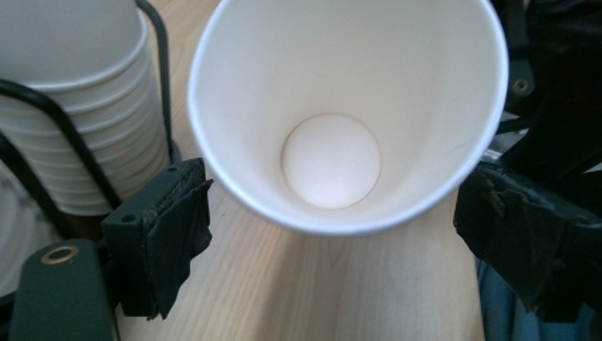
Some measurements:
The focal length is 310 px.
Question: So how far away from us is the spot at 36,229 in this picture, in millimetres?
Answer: around 137 millimetres

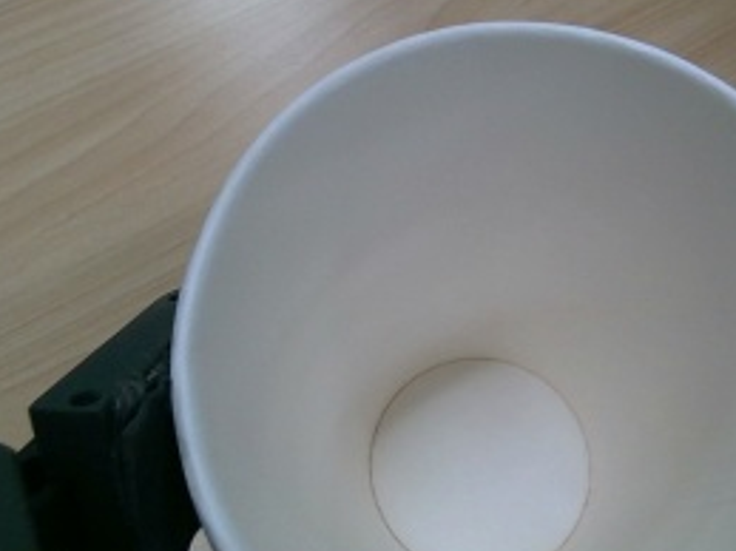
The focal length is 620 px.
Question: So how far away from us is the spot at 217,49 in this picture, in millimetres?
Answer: around 246 millimetres

